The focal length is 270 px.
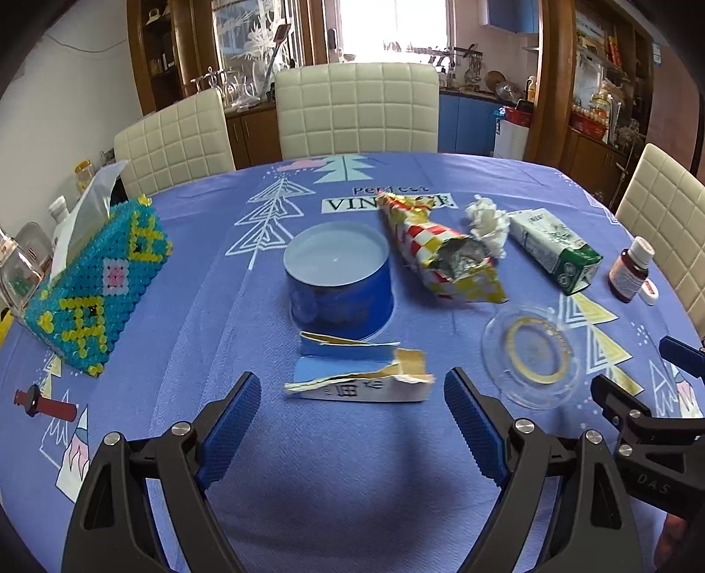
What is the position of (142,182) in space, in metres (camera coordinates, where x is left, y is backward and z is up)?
(0.649, -0.588, 0.362)

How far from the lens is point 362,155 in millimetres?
459

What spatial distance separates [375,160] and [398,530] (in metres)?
0.500

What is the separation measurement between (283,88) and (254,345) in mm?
620

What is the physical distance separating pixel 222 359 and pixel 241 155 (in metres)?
1.375

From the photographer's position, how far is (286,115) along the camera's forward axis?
53.3 centimetres

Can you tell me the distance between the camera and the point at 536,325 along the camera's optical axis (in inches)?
7.36

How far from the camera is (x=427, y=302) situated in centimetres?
21.2

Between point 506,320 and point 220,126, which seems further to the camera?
point 220,126

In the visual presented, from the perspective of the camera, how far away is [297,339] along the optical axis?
0.642 feet

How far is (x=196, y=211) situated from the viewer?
0.362 meters

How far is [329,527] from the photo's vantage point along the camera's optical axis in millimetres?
109

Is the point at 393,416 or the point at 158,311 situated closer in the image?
the point at 393,416

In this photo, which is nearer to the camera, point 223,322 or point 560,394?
point 560,394

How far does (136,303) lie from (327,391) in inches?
9.64

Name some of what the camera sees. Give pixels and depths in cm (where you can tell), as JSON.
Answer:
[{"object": "beaded tissue box", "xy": [94, 287]}, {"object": "blue tub", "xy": [338, 282], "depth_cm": 16.0}, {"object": "small dark bottle", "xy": [630, 269]}, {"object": "clear plate", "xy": [531, 352]}, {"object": "white crumpled tissue", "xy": [487, 222], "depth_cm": 24.0}]

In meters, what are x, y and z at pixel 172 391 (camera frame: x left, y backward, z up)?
(0.138, -0.166, -0.070)

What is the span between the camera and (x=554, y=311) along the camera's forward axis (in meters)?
0.194
